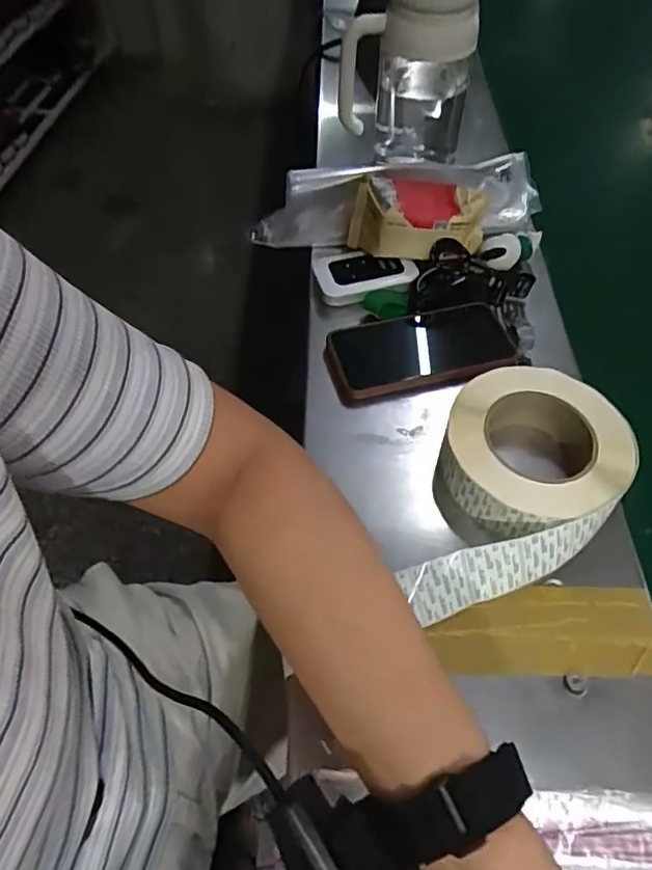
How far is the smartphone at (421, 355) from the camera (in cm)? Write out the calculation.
Opposite edges: (329, 373), (508, 333)
True size parallel to the image plane ≈ 16.4 cm
Size in pixels = √((508 - 329)² + (373 - 333)²) = 183 px
Focal length ≈ 600 px
Depth = focal length · true size / size in pixels = 600 · 16.4 / 183 = 53.8 cm
